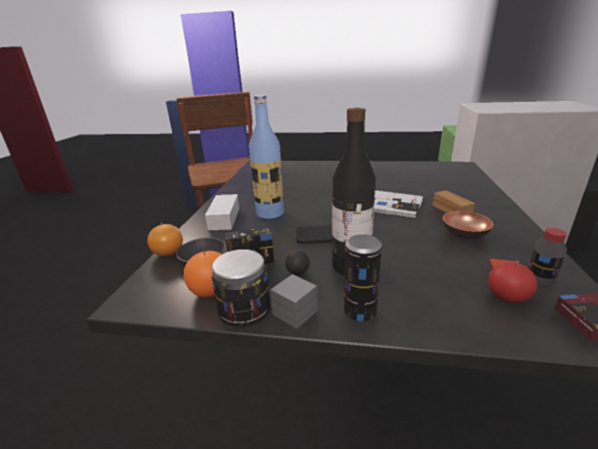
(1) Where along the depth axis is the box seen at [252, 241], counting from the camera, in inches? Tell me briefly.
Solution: I'd estimate 26.6 inches.
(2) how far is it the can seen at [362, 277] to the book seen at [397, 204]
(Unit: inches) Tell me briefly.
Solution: The distance is about 18.6 inches.
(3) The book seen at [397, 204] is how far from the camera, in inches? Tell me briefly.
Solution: About 36.2 inches from the camera.
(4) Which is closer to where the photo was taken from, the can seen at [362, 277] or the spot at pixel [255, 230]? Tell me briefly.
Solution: The can seen at [362, 277] is in front.
